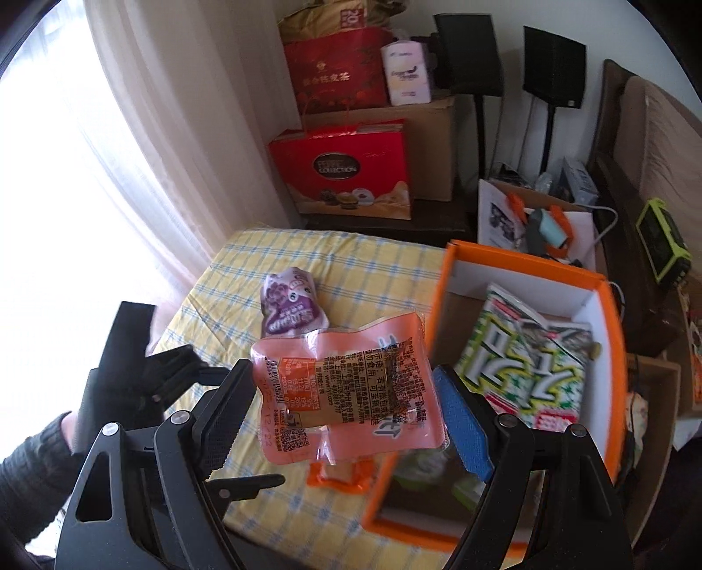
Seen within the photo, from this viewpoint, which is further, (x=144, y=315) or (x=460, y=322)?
(x=460, y=322)

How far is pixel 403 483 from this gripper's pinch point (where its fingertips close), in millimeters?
122

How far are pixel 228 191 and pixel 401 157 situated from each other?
0.352 metres

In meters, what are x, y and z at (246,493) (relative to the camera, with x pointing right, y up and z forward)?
(-0.067, -0.139, 0.139)

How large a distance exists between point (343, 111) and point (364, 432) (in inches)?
25.76

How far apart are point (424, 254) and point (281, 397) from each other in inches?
10.93

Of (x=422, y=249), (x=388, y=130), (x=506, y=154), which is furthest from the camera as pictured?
(x=506, y=154)

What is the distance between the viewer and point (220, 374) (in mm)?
218

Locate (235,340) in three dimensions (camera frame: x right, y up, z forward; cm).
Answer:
(-13.7, -6.1, 31.8)

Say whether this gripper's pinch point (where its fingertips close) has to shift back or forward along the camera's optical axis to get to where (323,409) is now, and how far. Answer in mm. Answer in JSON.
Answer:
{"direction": "back", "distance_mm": 31}

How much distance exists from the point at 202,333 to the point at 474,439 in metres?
0.363

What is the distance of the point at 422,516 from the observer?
157 millimetres

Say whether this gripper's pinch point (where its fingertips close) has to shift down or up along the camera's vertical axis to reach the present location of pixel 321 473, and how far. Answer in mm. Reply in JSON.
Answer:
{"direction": "down", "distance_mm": 125}

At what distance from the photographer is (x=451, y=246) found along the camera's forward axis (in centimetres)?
23.4

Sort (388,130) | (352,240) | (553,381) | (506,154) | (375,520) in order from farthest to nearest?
(506,154) → (388,130) → (352,240) → (553,381) → (375,520)

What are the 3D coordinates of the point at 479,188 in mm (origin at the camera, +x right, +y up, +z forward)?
(319, 243, 549)

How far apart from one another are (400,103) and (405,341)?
0.621 metres

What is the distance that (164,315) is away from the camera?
1.781ft

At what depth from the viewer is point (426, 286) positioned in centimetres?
30.4

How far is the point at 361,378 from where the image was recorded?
100mm

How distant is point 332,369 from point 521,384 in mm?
180

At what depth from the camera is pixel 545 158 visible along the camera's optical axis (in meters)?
0.608

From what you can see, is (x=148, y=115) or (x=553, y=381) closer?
(x=553, y=381)

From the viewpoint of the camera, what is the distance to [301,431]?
0.324 ft

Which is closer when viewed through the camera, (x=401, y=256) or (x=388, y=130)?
(x=401, y=256)

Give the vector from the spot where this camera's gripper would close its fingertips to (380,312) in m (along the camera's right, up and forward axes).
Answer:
(0.039, 0.013, 0.169)

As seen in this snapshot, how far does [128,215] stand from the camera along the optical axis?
0.358 meters
